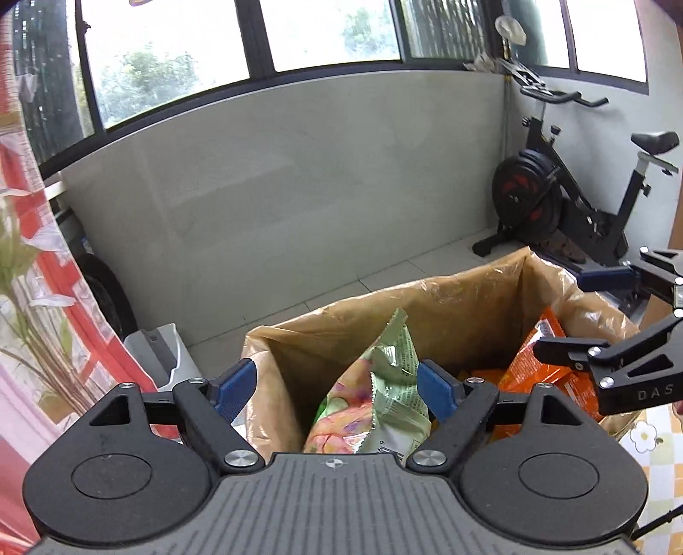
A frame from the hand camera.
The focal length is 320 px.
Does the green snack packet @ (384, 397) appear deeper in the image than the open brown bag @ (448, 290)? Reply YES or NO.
NO
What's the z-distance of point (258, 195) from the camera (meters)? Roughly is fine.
I'd say 1.24 meters.
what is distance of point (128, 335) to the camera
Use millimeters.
Approximately 1033 millimeters.
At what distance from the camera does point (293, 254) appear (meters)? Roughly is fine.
Close to 1.43 meters.
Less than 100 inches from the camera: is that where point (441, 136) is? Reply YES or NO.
YES
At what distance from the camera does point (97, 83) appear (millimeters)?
Maybe 829 millimeters.
